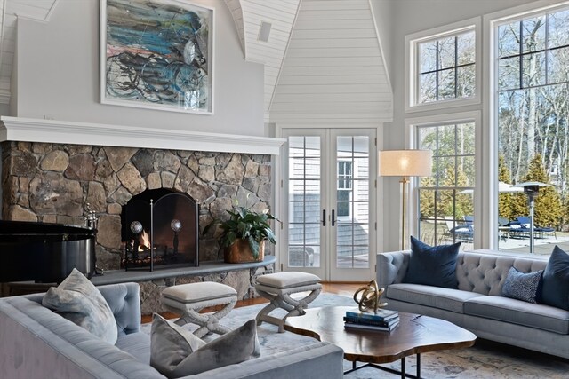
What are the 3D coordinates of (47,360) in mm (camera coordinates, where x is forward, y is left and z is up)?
(2045, 895, -648)

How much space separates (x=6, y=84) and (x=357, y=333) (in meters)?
4.11

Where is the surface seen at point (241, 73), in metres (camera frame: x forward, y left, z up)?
(6.66, 0.53, 1.43)

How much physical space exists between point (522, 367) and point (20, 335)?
3.37m

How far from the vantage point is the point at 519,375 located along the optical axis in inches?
149

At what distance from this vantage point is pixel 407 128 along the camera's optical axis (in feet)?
23.3

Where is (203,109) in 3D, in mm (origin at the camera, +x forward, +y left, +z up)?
(6273, 943, 927)

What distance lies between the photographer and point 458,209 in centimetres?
661

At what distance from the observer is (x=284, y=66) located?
23.5 ft

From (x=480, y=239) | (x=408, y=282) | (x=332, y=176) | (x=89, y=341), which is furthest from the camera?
(x=332, y=176)

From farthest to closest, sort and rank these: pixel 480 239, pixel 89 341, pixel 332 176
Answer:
pixel 332 176 → pixel 480 239 → pixel 89 341

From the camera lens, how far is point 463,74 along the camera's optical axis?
258 inches

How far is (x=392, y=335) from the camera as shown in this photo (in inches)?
135

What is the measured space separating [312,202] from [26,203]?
3683mm

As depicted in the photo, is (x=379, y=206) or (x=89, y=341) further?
(x=379, y=206)

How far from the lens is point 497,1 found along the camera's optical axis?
20.0 ft

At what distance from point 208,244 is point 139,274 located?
1.15 meters

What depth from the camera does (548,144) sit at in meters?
5.73

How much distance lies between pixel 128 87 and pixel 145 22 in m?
0.73

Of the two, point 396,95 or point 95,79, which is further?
point 396,95

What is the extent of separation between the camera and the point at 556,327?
151 inches

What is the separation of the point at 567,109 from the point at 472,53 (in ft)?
4.48
